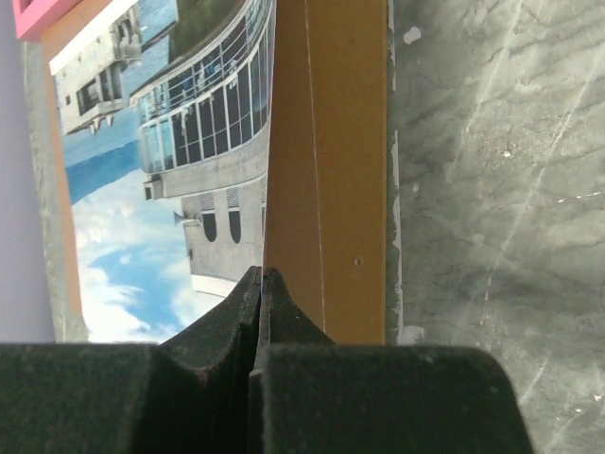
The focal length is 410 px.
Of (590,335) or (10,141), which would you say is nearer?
(590,335)

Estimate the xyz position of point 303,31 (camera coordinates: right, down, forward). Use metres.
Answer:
(0.000, -0.092, 0.192)

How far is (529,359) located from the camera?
152 millimetres

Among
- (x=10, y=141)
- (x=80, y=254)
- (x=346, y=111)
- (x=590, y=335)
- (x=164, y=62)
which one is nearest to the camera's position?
(x=590, y=335)

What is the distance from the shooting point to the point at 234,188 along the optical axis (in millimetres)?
219

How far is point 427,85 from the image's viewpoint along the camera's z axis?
16.4 centimetres

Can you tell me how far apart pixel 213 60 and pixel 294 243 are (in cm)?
10.8

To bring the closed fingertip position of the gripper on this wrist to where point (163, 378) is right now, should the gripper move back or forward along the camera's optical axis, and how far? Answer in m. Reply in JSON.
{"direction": "back", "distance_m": 0.111}

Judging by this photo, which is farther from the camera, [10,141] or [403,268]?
[10,141]

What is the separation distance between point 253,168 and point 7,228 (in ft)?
1.554

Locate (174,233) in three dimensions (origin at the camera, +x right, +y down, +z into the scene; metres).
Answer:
(-0.091, 0.004, 0.286)

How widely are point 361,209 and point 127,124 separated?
217mm

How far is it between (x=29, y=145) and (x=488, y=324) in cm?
58.4

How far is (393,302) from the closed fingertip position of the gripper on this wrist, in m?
0.067

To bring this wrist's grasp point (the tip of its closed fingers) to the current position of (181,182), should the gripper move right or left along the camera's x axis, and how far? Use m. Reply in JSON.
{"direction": "left", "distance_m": 0.067}

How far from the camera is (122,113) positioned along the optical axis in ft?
1.027

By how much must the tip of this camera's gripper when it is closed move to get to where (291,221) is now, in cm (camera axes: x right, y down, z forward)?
(0.8, -2.1, 5.6)

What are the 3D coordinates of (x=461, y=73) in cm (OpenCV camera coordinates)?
(5.9, -5.7, 15.5)

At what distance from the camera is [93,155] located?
1.174 ft

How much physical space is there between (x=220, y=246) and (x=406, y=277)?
113 mm

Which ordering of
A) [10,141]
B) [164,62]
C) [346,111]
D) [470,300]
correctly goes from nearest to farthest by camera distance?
[470,300], [346,111], [164,62], [10,141]

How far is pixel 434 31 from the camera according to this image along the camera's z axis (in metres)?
0.160

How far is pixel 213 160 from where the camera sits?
0.233m

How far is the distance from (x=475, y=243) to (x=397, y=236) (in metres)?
0.033

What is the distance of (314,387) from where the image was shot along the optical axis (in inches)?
1.26

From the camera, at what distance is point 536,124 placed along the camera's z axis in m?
0.141
